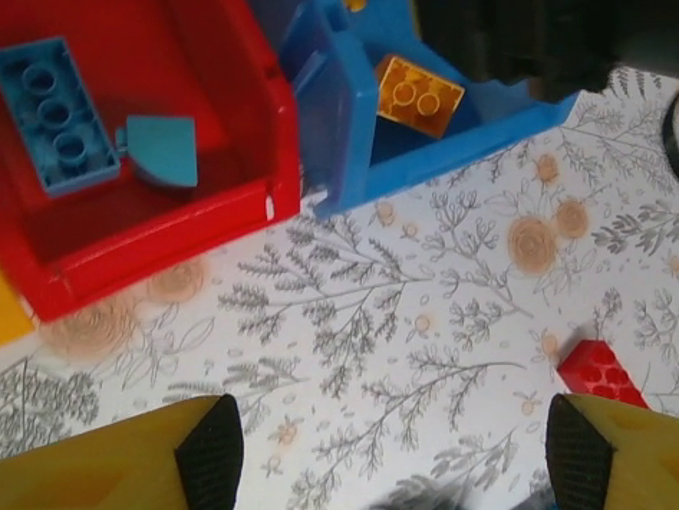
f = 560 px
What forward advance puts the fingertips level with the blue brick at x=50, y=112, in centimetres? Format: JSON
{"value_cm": 16.9}
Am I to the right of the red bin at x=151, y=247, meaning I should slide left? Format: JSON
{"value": true}
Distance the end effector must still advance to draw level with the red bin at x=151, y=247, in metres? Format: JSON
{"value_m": 0.134}
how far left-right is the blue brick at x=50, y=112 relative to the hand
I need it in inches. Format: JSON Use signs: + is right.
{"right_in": -5.9}
